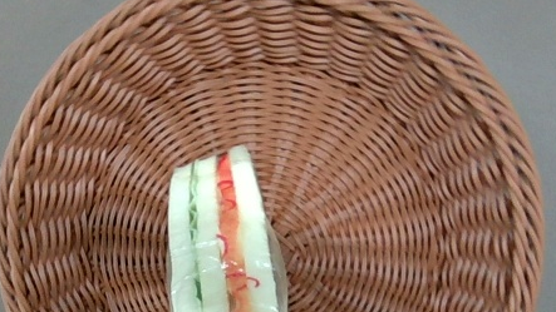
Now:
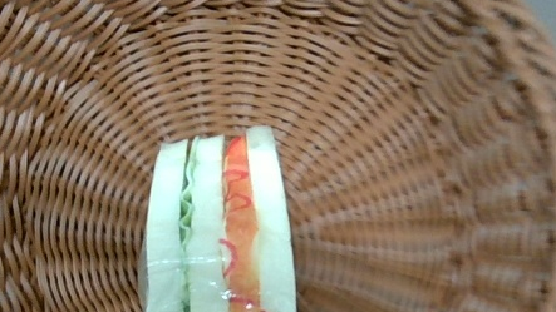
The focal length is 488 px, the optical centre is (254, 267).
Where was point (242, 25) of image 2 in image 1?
[236, 80]
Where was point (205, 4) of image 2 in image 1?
[204, 69]
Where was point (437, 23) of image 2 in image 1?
[387, 55]
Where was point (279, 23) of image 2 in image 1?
[265, 72]
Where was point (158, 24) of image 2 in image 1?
[170, 91]
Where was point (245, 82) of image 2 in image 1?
[246, 123]
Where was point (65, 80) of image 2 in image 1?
[106, 149]
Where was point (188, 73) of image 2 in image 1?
[200, 125]
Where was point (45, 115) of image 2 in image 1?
[95, 179]
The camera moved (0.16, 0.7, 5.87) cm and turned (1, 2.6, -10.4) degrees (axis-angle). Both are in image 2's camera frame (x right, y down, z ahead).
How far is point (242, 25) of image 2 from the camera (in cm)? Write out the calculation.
In image 1: (236, 80)
Lens distortion: small
Without the rotation = (236, 80) rotated by (-1, -2.6, 10.4) degrees = (247, 87)
Shift in y = 87 - 25 = 62 px
Pixels from centre = 87 - 267 = -180 px
Depth = (focal length * move down - pixels from centre * move ahead) / shift = (488 * 0.7 - (-180) * 5.87) / 62 = (341.6 - (-1056.6)) / 62 = 1398.2 / 62 = 22.6 cm
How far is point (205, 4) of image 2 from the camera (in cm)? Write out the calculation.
In image 1: (204, 69)
Lens distortion: small
Without the rotation = (204, 69) rotated by (-1, -2.6, 10.4) degrees = (218, 70)
Shift in y = 70 - 4 = 66 px
Pixels from centre = 70 - 267 = -197 px
Depth = (focal length * move down - pixels from centre * move ahead) / shift = (488 * 0.7 - (-197) * 5.87) / 66 = (341.6 - (-1156.39)) / 66 = 1497.99 / 66 = 22.7 cm
